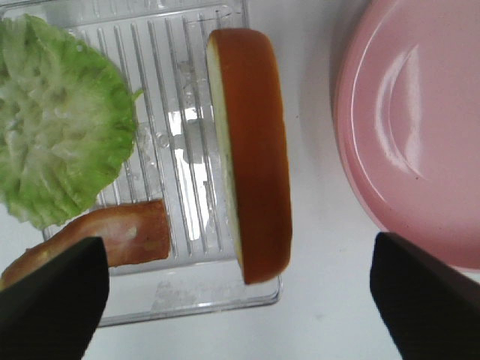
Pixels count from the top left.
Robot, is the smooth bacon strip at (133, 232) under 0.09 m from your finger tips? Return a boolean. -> False
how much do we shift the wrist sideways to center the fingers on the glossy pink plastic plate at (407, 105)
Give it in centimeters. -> Right 11.3 cm.
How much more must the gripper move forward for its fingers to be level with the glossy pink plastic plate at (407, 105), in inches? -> Roughly 5.5 in.
